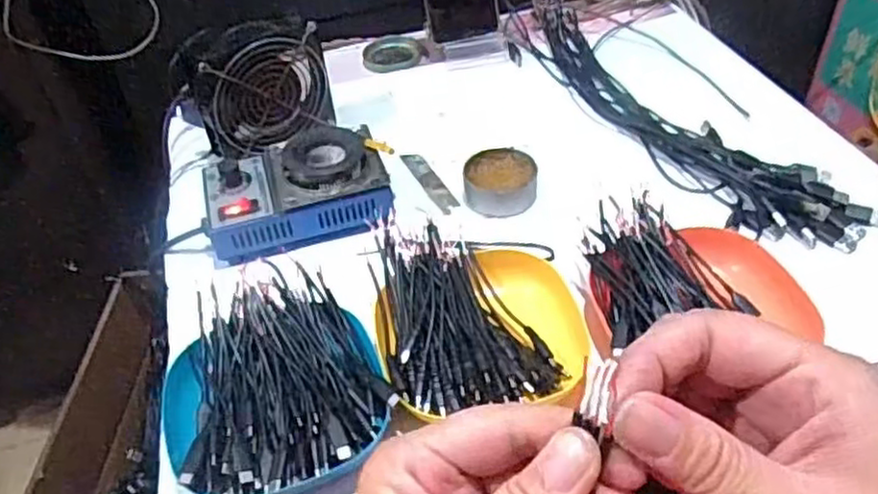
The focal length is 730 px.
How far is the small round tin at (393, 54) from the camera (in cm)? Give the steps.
Edge pixels: (362, 59), (424, 48)
Real span: about 7.1 cm
Apparent span = sqrt((424 - 362)^2 + (59 - 48)^2) = 63 px
Distance = focal length * real span / apparent span = 730 * 7.1 / 63 = 82.3 cm
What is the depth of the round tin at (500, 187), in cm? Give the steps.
Edge pixels: (463, 182), (537, 182)
Real span: about 6.4 cm
Apparent span = 537 - 463 = 74 px
Distance = focal length * real span / apparent span = 730 * 6.4 / 74 = 63.1 cm
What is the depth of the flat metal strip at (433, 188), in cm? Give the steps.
Edge pixels: (405, 154), (451, 212)
Real span: about 6.7 cm
Apparent span = sqrt((451 - 405)^2 + (212 - 154)^2) = 74 px
Distance = focal length * real span / apparent span = 730 * 6.7 / 74 = 66.1 cm
